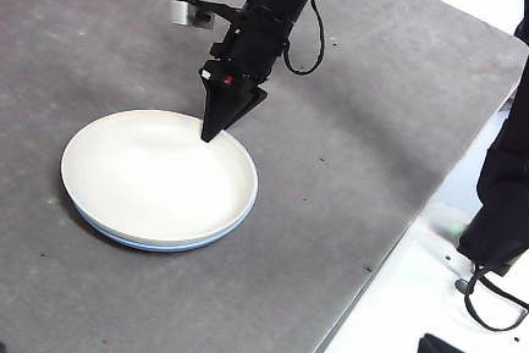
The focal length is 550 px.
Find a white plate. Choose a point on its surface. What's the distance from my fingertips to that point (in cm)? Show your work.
Where the fingertips would meet: at (219, 352), depth ≈ 12.3 cm
White plate: at (141, 175), depth ≈ 60.5 cm
Forward = object depth - fingertip depth = 60.5 - 12.3 = 48.2 cm
Right of the fingertips ≈ -8.1 cm
Down from the fingertips ≈ -7.8 cm
Straight-line distance = sqrt(forward^2 + right^2 + down^2) = sqrt(48.2^2 + (-8.1)^2 + (-7.8)^2) = 49.5 cm
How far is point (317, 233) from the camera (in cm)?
60.3
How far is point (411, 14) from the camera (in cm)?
93.8
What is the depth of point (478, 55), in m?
0.887
